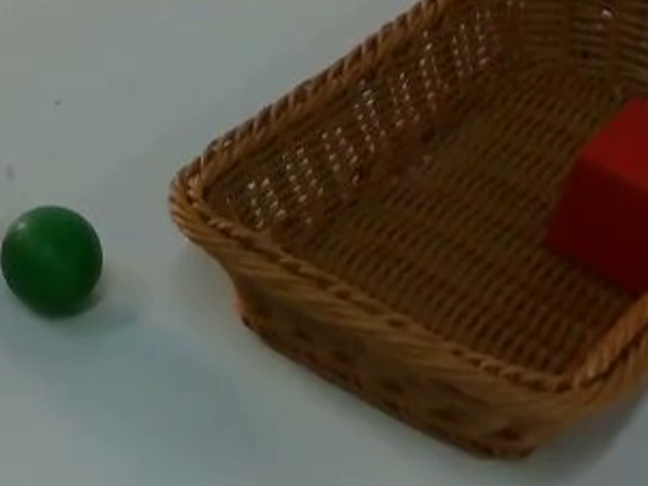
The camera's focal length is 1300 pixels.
### If only the right half of the picture were kept, would the green ball near (50, 247) be cropped out? Format: JSON
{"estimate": "yes"}

### To line the red block near (640, 183) up horizontally with the green ball near (50, 247) in the image, which way should it not slide, left or right? Format: JSON
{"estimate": "right"}

### For someone looking through this camera's viewfinder, is the red block near (640, 183) on their right or left? Format: JSON
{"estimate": "right"}

